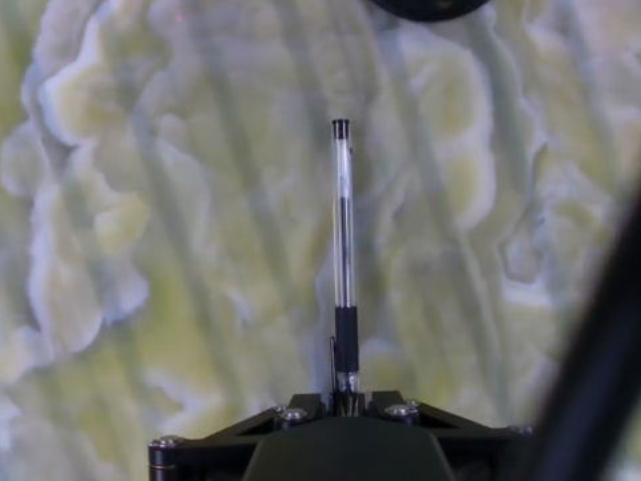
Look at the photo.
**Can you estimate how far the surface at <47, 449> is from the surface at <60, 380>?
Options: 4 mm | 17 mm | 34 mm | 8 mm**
34 mm

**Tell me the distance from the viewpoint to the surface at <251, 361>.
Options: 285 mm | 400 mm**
285 mm

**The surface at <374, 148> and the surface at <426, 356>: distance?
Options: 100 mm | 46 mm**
100 mm

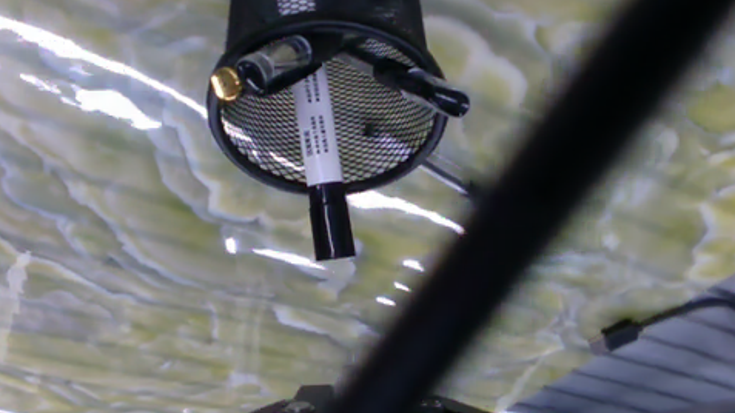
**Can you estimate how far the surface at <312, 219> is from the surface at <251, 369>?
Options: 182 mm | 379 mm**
379 mm

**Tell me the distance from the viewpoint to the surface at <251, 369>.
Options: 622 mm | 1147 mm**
622 mm

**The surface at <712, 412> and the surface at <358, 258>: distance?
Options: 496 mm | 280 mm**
496 mm

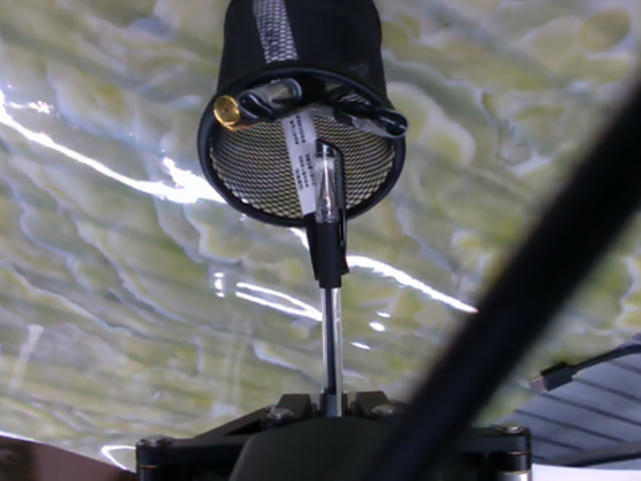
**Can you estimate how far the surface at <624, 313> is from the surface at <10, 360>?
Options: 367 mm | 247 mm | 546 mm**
546 mm

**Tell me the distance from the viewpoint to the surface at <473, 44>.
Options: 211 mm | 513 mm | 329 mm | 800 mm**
329 mm

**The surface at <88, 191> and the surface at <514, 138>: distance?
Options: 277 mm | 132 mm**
277 mm

